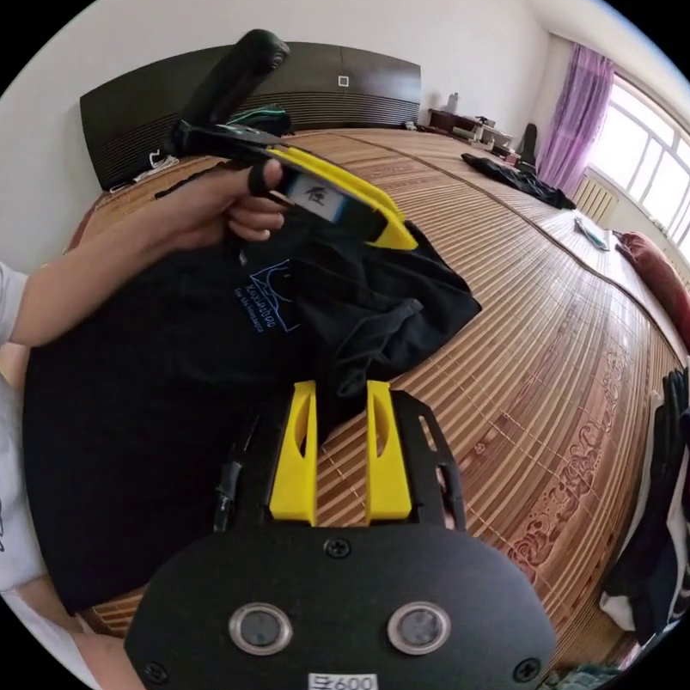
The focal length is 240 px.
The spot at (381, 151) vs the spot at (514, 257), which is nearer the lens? the spot at (514, 257)
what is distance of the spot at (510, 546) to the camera 15 cm
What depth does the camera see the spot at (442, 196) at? 62 cm
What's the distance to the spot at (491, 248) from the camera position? 47 cm
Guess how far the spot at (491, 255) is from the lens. 45 cm
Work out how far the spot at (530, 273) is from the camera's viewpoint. 43 cm
